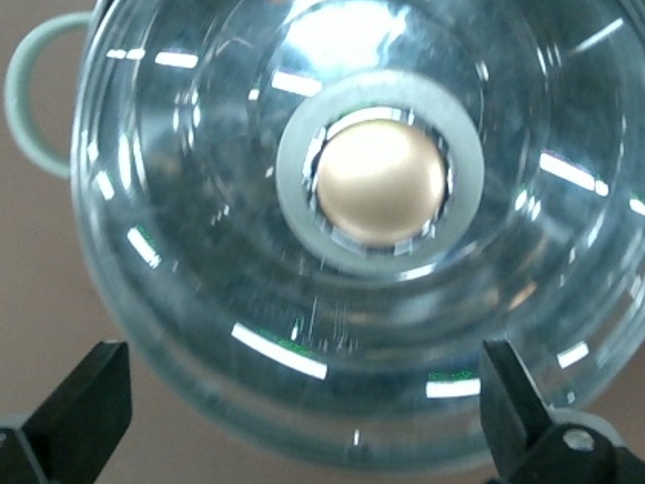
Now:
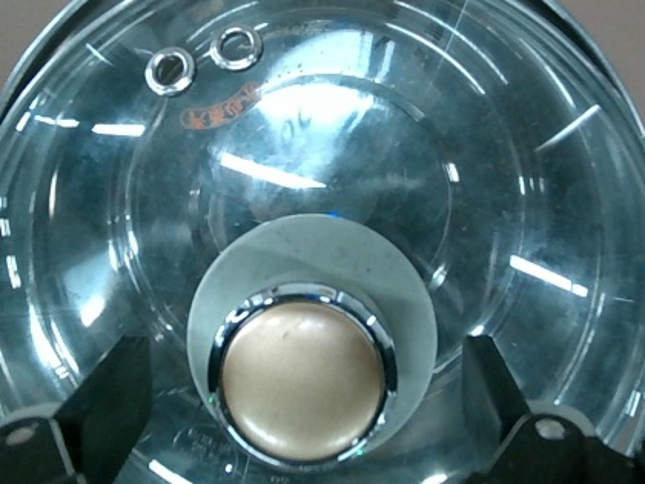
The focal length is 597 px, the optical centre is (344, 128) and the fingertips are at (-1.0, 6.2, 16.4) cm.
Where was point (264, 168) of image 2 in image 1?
[322, 56]
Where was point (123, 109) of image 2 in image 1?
out of view
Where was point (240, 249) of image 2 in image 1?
[320, 97]
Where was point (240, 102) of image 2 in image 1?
out of view
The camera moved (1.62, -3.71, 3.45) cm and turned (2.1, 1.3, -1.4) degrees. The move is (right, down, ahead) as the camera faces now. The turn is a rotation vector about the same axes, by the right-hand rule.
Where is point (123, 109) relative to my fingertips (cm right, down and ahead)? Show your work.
In image 1: out of view, so can't triangulate
Depth by eye ~ 19.2 cm
Right of the camera = (x - centre x) * depth / focal length = (123 - 344) * 19.2 / 597 = -7.1 cm
Down from the camera = (y - centre y) * depth / focal length = (109 - 128) * 19.2 / 597 = -0.6 cm
Offset = (right, down, depth) - fingertips = (-7.1, -0.6, 19.2) - (-1.0, 6.2, 16.4) = (-6.1, -6.8, 2.8) cm
Between the fingers? no
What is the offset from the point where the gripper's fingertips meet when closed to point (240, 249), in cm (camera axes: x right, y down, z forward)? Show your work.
In image 1: (320, 97)
Lens distortion: small
Corrected for the turn = (320, 97) rotated by (-2.1, -1.3, 1.4) degrees = (307, 118)
Shift in y = 118 - 249 = -131 px
Pixels from centre = 118 - 128 = -10 px
Depth = (focal length * move down - pixels from centre * move ahead) / shift = (597 * (-3.71) - (-10) * 3.45) / (-131) = (-2214.87 - (-34.5)) / (-131) = -2180.37 / (-131) = 16.6 cm
Right of the camera = (x - centre x) * depth / focal length = (240 - 344) * 16.6 / 597 = -2.9 cm
Down from the camera = (y - centre y) * depth / focal length = (249 - 128) * 16.6 / 597 = 3.4 cm
Offset = (right, down, depth) - fingertips = (-2.9, 3.4, 16.6) - (-1.0, 6.2, 16.4) = (-1.9, -2.8, 0.2) cm
Between the fingers? no
